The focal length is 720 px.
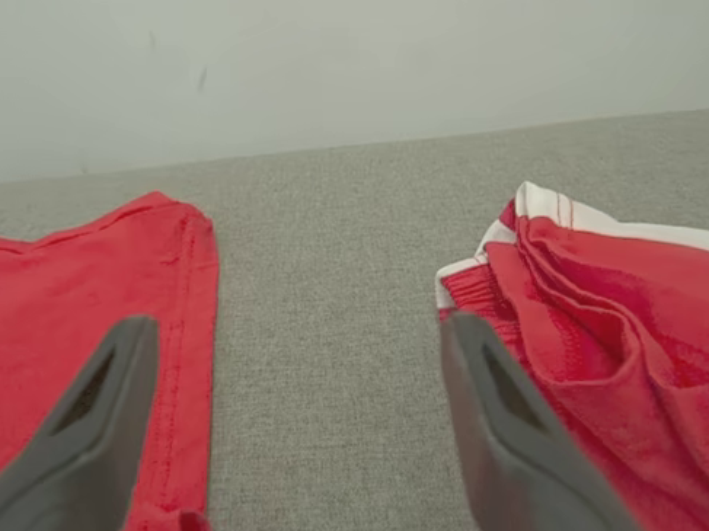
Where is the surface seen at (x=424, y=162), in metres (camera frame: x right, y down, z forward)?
(0.039, -0.057, 0.398)

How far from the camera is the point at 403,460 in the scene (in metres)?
0.218

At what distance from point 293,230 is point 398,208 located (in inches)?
2.05

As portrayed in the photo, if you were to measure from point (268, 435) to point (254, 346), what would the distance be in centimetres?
4.3

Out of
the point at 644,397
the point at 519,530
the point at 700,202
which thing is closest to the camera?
the point at 519,530

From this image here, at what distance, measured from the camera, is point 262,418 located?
0.768ft

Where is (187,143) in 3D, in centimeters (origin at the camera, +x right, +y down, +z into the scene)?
(-14.0, -10.2, 59.3)

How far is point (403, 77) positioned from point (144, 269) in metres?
0.338

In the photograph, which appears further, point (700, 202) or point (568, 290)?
point (700, 202)

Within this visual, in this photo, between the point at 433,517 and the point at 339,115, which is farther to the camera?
the point at 339,115

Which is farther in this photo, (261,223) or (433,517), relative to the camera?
(261,223)

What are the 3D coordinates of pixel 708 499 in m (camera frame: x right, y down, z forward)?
(0.076, 0.051, 0.158)

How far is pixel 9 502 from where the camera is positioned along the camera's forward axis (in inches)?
2.81

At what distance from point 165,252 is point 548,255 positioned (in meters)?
0.162

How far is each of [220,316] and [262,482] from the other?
0.082 m

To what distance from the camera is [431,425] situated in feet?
0.750

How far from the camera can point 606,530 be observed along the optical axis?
0.072m

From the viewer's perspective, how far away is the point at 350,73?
0.568m

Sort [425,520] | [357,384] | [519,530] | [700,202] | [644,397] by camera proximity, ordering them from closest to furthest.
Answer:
[519,530] → [644,397] → [425,520] → [357,384] → [700,202]

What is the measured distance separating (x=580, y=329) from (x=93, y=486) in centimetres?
14.7

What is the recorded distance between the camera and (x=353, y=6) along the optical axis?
54.0 centimetres

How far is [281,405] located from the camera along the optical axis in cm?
23.8

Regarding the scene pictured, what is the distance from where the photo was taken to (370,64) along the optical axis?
0.565 metres
